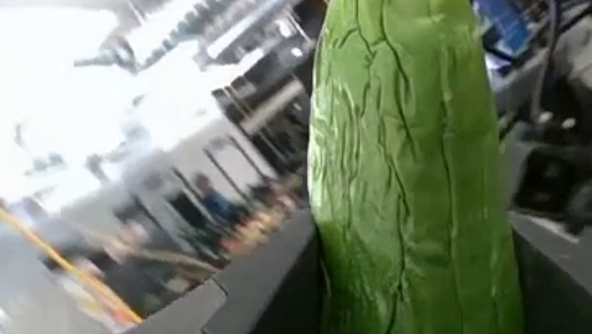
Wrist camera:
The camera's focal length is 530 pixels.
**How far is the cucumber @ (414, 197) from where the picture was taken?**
8 centimeters.

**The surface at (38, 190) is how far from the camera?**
476 centimeters.

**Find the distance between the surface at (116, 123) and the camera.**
489 centimeters.

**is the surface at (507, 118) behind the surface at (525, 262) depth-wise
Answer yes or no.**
Yes.

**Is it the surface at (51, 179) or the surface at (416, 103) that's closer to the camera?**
The surface at (416, 103).

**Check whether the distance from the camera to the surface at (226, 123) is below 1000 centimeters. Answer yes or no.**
Yes.

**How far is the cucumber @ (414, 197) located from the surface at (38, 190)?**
516 centimeters.

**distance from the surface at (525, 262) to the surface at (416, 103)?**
3 centimeters.

